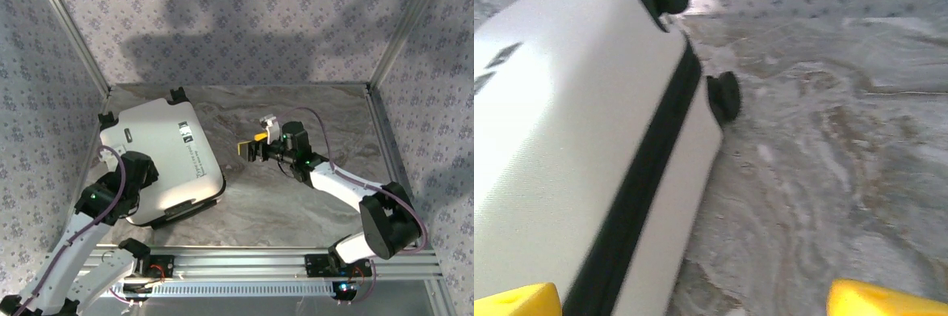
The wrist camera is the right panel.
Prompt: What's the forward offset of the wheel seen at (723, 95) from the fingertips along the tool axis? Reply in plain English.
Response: Only counting the approach direction, the wheel seen at (723, 95) is forward of the fingertip plane by 12.4 in.

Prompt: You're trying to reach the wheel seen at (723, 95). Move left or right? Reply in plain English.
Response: Compared with the jaws, the wheel seen at (723, 95) is off to the right.

